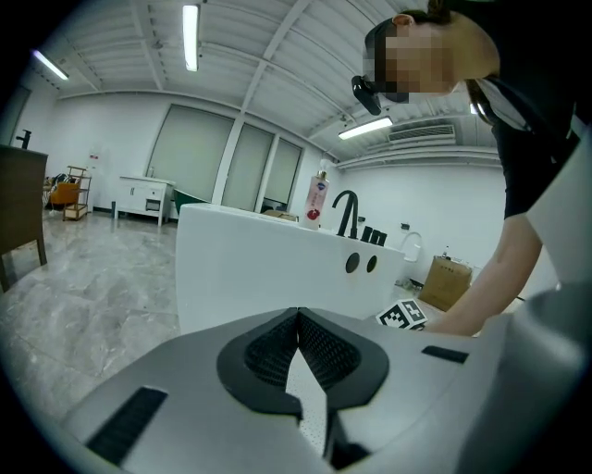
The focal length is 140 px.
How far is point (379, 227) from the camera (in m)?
3.00
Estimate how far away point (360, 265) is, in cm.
68.9
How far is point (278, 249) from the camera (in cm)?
43.2
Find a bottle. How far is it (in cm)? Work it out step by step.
Pixel: (319, 185)
Opposite edges: (308, 228), (323, 170)
Apparent span = √((323 - 308)² + (228 - 170)²) = 60 px
Physical span ≈ 21.2 cm
Distance = focal length · physical span / apparent span = 140 · 21.2 / 60 = 49.5 cm
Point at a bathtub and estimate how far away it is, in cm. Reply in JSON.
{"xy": [243, 264], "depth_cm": 38.8}
